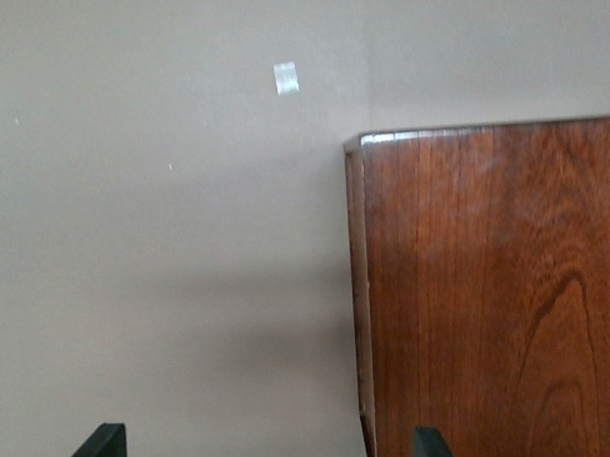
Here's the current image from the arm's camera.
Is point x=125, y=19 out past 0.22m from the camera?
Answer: yes
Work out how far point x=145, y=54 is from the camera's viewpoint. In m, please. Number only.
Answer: 0.55
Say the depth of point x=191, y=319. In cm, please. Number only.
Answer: 59
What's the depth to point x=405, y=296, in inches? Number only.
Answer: 15
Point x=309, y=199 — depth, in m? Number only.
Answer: 0.57
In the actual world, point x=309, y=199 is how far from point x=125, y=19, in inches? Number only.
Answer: 11
